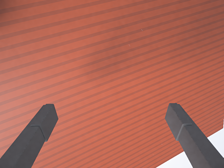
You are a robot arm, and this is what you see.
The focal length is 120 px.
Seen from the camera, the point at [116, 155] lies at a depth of 21.3 centimetres.
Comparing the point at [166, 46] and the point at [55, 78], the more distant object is the point at [166, 46].
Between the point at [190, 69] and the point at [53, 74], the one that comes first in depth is the point at [53, 74].
